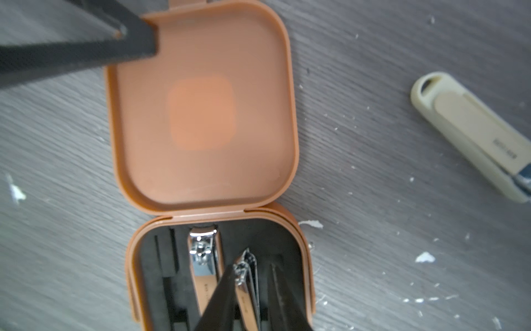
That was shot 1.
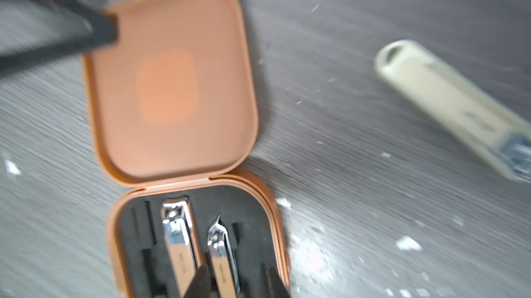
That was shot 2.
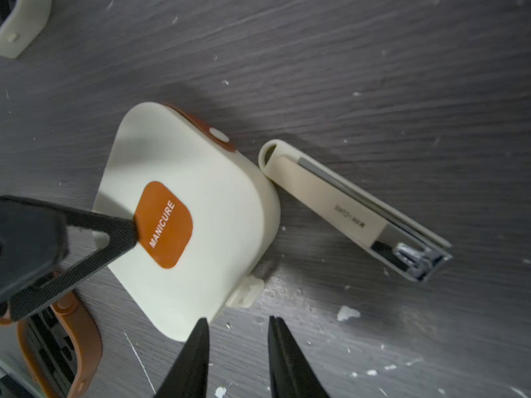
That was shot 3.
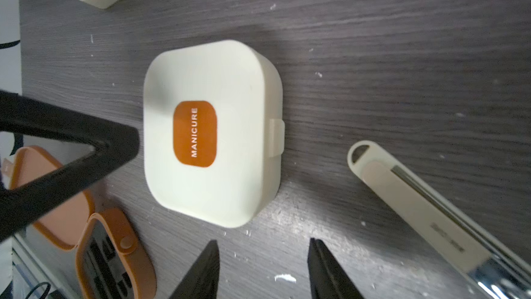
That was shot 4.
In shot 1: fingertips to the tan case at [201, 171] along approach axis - 3.7 cm
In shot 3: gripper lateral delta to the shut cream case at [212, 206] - left 1.8 cm
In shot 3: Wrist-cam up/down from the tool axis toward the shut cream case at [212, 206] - up
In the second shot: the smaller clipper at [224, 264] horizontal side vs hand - left
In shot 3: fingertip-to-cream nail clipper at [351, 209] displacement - right 4.3 cm, up 4.1 cm, forward 2.2 cm
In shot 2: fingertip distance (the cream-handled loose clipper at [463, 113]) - 12.3 cm
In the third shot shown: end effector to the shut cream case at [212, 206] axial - 3.2 cm
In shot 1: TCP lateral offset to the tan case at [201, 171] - left 3.6 cm
